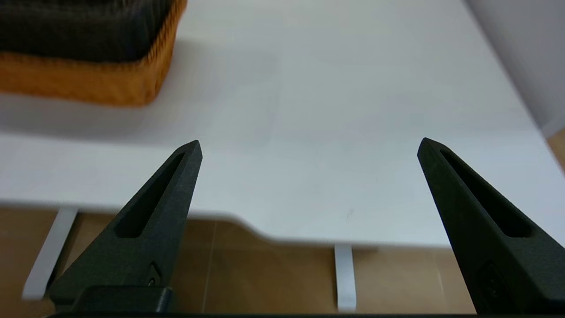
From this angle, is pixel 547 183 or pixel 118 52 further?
pixel 547 183

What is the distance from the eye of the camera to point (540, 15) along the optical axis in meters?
0.442

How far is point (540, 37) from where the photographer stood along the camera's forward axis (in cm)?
44.0

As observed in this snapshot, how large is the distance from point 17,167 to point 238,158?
23.4 cm

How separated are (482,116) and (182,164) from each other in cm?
45.3

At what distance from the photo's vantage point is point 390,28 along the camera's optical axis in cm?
53.2

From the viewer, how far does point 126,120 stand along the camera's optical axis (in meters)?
0.351

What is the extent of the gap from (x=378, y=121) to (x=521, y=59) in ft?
0.986

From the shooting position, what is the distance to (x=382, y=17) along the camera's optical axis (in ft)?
1.817

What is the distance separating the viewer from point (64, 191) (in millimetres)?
291

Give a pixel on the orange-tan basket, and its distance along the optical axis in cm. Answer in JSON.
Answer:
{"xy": [88, 81], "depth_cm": 31.0}

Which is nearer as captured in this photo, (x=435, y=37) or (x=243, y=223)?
(x=243, y=223)

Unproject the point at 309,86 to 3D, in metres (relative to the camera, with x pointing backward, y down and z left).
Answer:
(-0.418, -0.109, -0.038)

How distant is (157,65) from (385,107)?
304 mm

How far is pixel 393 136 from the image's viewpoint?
37.3cm

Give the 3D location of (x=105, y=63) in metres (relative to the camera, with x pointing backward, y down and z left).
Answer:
(-0.306, -0.105, 0.192)

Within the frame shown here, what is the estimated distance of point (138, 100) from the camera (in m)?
0.353

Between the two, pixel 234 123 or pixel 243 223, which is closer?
pixel 243 223
